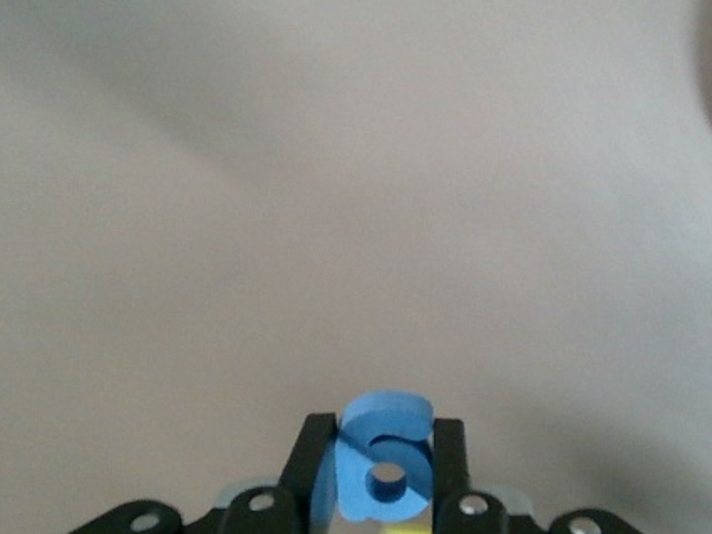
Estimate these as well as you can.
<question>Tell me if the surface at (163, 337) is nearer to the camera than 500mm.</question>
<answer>Yep.</answer>
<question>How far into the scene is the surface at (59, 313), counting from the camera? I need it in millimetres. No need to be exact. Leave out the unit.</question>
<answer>373</answer>
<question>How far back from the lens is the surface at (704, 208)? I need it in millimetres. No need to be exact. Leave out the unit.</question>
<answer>317</answer>
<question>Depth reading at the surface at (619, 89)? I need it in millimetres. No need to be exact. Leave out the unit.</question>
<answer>298</answer>
